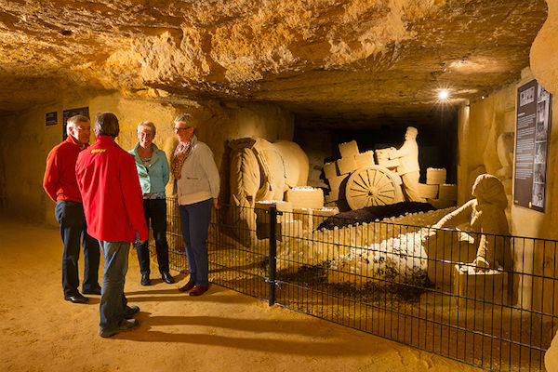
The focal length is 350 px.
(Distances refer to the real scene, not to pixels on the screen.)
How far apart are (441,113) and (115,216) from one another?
8.69 meters

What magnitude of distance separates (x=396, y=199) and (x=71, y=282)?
699 cm

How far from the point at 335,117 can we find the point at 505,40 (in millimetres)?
6287

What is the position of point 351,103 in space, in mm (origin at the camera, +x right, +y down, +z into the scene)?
(1517, -1732, 7434)

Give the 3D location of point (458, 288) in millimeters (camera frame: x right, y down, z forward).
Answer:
(1866, 1066, 3662)

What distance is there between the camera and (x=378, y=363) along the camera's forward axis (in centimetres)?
244

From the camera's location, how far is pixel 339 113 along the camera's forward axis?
865 centimetres

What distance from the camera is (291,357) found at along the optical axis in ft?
8.23

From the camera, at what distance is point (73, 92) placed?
5.68 metres

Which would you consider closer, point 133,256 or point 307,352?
point 307,352

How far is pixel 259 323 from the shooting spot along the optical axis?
302 cm

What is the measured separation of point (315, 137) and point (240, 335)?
8914 mm

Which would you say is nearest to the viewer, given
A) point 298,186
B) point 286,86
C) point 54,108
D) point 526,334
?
point 526,334

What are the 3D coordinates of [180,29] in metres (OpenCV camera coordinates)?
(-0.99, -1.58, 3.57)

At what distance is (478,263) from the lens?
3646 mm

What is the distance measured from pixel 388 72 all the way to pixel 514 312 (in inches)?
109

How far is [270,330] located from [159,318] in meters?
0.98

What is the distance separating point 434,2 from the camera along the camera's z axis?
7.75 ft

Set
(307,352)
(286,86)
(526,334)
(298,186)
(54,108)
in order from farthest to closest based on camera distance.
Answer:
1. (298,186)
2. (54,108)
3. (286,86)
4. (526,334)
5. (307,352)

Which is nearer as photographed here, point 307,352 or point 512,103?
point 307,352

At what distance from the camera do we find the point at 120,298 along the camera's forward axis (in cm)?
275

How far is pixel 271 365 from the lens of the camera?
242 cm

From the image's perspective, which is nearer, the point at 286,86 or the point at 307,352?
the point at 307,352
